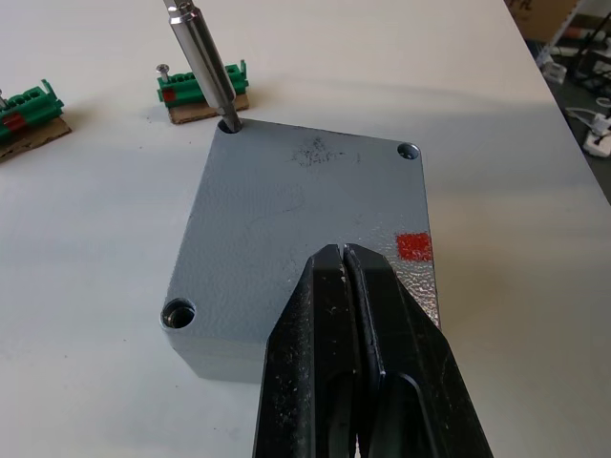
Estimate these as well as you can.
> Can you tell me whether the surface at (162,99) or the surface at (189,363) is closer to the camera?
The surface at (189,363).
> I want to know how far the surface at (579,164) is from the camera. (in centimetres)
22.4 centimeters.
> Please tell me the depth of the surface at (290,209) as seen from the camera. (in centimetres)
11.4 centimeters.
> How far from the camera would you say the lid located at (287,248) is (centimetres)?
10.5 centimeters.
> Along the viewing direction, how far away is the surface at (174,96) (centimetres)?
19.7 centimeters.
